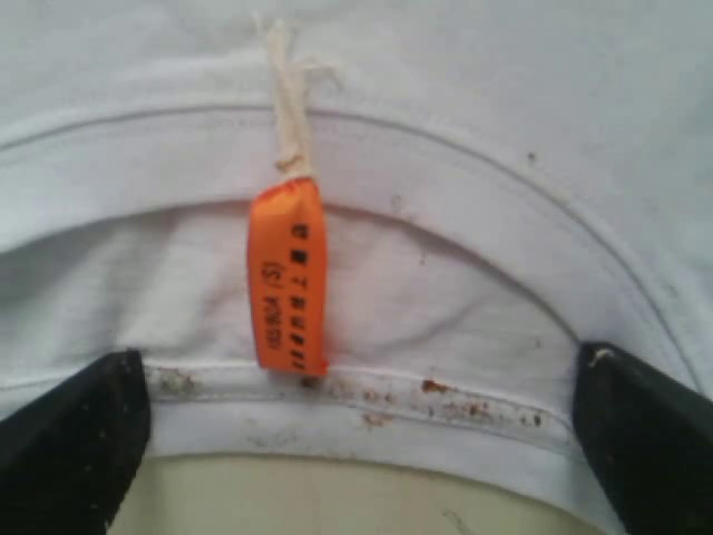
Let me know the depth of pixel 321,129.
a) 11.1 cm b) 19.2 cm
a

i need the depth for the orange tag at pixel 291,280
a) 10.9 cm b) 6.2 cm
a

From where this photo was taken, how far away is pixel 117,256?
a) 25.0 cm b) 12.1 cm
b

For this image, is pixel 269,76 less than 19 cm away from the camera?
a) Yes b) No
a

